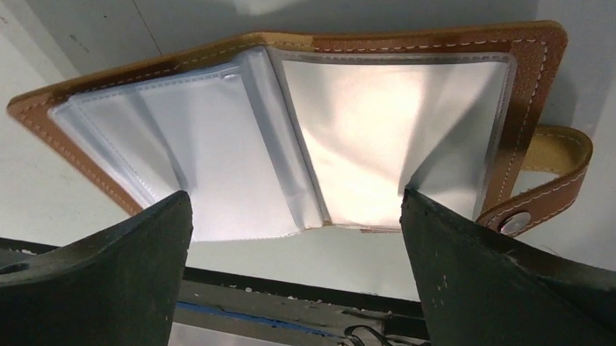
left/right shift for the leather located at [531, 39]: 5.5 cm to the right
